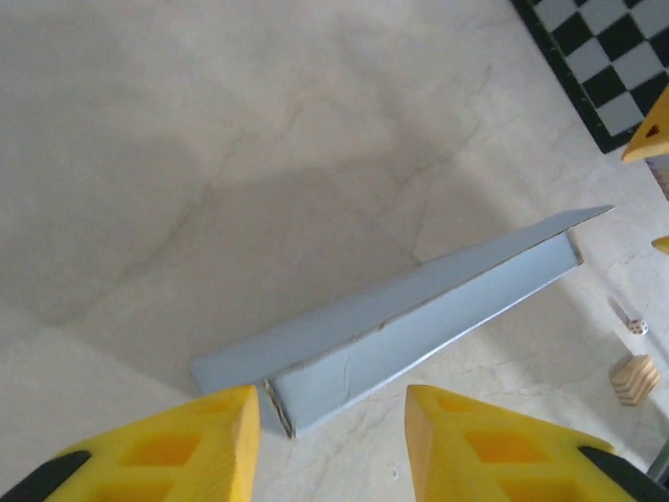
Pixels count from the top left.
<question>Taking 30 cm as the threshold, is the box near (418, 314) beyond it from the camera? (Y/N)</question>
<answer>N.</answer>
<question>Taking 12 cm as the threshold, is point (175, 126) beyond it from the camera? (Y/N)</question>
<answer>Y.</answer>
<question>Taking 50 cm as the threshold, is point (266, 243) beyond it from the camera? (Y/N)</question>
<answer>N.</answer>
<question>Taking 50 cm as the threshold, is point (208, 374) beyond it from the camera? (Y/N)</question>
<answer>N.</answer>
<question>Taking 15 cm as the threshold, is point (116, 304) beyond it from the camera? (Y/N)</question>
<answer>Y.</answer>
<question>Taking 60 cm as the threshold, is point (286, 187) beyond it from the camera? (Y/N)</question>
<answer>N.</answer>
